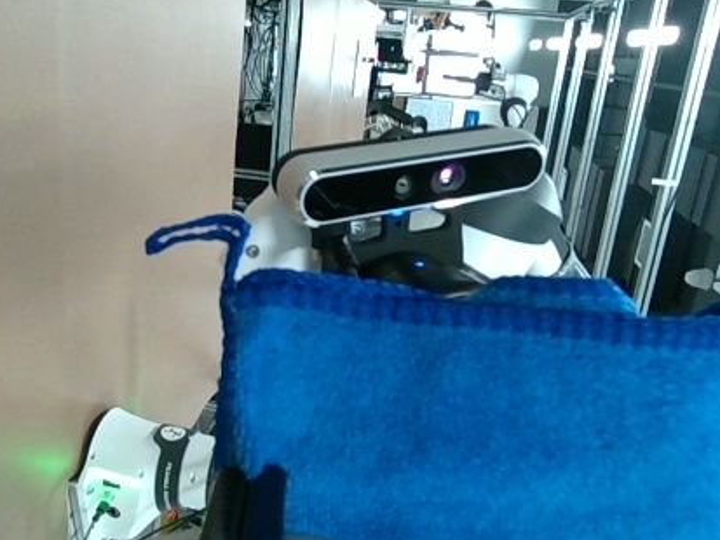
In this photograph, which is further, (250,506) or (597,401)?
(597,401)

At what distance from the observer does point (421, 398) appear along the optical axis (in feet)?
0.52

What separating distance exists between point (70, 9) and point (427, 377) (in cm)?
79.4

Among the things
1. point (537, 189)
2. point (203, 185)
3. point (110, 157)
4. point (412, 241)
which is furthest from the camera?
point (203, 185)

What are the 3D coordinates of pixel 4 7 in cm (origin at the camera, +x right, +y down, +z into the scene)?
(-36.2, -26.8, 65.4)

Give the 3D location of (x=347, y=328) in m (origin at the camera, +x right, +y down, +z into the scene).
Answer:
(-0.003, 0.014, 0.157)

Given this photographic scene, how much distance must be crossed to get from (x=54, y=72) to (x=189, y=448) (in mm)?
566

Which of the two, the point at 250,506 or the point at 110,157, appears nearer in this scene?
the point at 250,506

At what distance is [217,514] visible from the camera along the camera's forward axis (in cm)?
13.3

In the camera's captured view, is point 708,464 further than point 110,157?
No

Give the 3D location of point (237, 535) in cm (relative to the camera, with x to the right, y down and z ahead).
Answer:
(-2.3, 5.1, 12.7)

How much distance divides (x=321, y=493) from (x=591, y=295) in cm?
8.4

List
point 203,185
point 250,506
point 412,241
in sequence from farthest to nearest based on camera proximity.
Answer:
point 203,185 > point 412,241 > point 250,506

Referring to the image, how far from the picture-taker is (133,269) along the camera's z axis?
1.07 m

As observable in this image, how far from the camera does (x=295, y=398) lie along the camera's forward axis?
0.510 ft

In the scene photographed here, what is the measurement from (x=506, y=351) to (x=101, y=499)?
0.97 metres

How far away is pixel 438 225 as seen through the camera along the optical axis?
249 mm

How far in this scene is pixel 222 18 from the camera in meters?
1.35

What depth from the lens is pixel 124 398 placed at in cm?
109.2

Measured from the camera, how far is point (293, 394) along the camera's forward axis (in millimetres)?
155

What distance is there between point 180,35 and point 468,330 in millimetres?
1121

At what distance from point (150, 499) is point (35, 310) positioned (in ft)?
1.17

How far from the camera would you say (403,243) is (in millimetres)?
245
